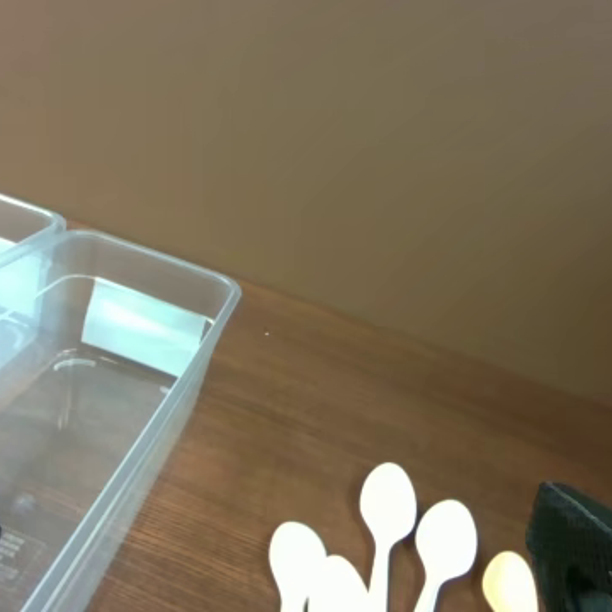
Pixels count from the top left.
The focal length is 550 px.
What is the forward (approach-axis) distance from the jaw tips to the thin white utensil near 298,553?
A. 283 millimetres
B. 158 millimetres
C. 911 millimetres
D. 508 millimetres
B.
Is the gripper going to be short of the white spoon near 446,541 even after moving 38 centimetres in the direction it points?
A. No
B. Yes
A.
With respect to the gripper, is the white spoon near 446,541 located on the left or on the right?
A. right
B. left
A.
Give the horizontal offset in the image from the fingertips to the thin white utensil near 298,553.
20 millimetres to the right.
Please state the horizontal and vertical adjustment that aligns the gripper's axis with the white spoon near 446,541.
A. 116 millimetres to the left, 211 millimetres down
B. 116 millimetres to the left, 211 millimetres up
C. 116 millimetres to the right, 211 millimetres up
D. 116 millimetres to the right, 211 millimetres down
D.
